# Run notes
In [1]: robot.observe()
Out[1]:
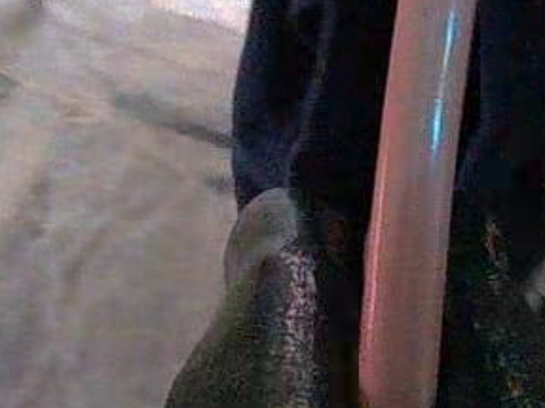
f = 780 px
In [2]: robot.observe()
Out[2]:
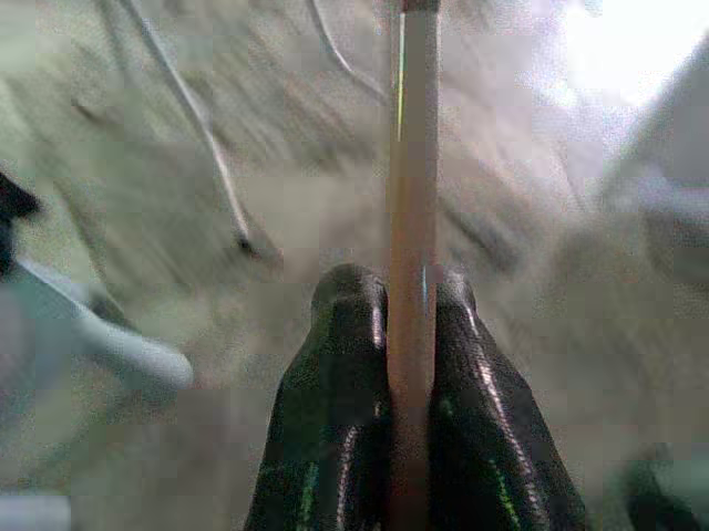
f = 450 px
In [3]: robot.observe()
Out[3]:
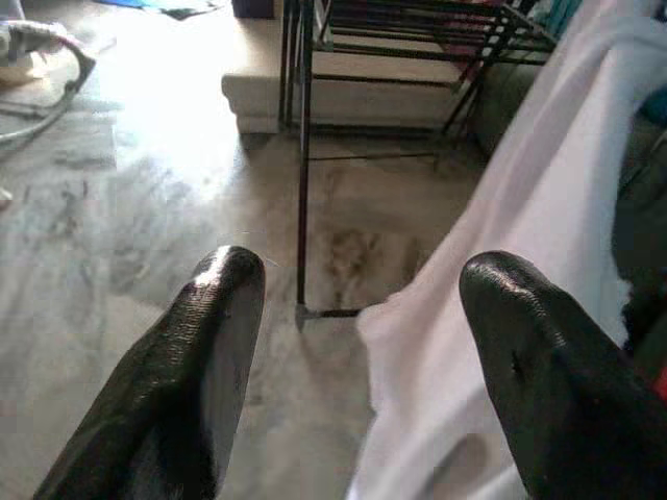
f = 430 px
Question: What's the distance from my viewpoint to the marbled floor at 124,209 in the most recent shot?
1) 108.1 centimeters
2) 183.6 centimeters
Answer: 1

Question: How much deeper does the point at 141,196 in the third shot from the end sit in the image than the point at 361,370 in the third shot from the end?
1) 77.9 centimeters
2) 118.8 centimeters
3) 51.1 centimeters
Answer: 1

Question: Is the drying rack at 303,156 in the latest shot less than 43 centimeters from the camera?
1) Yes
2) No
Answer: 2

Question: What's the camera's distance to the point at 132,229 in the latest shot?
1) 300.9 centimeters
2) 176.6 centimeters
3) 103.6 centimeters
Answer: 3

